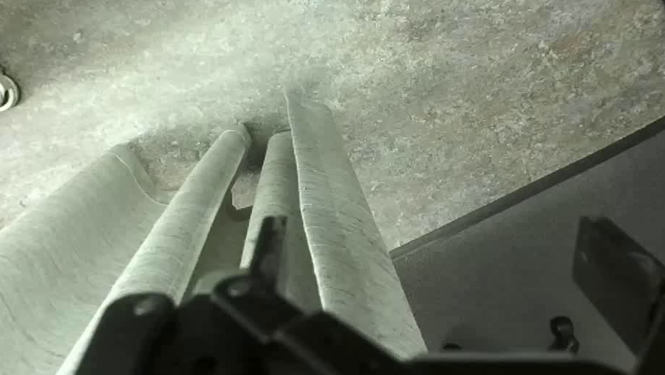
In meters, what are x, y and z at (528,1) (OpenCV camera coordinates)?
(0.489, -0.464, 1.323)

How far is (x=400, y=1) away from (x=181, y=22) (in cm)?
53.3

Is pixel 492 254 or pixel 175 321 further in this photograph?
pixel 492 254

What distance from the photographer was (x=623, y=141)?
1.448 m

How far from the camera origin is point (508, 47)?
53.14 inches

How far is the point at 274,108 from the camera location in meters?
1.341

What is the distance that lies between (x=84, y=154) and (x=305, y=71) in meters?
0.593

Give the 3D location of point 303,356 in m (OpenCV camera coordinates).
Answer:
(-0.005, 0.028, 0.089)

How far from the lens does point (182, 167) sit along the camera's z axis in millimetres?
1361

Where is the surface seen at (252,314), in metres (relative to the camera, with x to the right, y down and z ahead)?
(-0.016, 0.025, 0.107)

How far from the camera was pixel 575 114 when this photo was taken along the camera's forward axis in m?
1.410

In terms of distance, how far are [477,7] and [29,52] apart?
3.567 feet

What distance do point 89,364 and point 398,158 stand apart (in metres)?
1.335

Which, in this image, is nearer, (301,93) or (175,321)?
(175,321)

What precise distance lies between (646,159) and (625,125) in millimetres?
103

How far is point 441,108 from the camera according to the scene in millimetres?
1379

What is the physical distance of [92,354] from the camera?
0.094 metres

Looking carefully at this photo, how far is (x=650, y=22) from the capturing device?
1.362 metres

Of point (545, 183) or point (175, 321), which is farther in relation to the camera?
point (545, 183)

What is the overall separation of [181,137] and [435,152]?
65.6cm

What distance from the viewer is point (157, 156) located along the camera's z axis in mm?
1347
